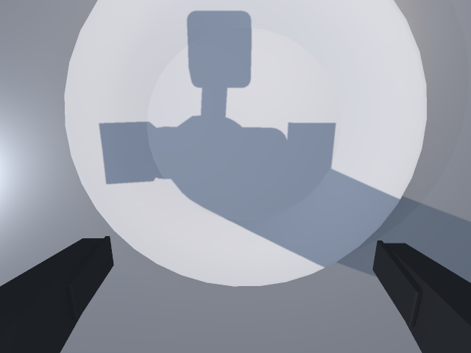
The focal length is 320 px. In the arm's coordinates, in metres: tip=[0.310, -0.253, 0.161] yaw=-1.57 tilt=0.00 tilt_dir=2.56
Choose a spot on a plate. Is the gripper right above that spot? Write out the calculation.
Plate: at (245, 129)
Where the gripper would land: (243, 139)
Gap right in the image ≈ 0.001 m
Gap up in the image ≈ 0.007 m
Image right, in the arm's axes = (cos(yaw), sin(yaw)) = (cos(-1.57), sin(-1.57)) = (0.001, -1.000)
Image up, in the arm's axes = (-sin(yaw), cos(yaw)) = (1.000, 0.001)
Move = gap right · image right + gap up · image up = 0.001 · (0.001, -1.000) + 0.007 · (1.000, 0.001) = (0.007, -0.001) m
New position = tip + move = (0.310, -0.253) + (0.007, -0.001) = (0.317, -0.254) m
Distance to move = √(0.007² + (-0.001)²) = 0.007 m
Lined up (within 0.02 m)? 0.007 < 0.02, so yes
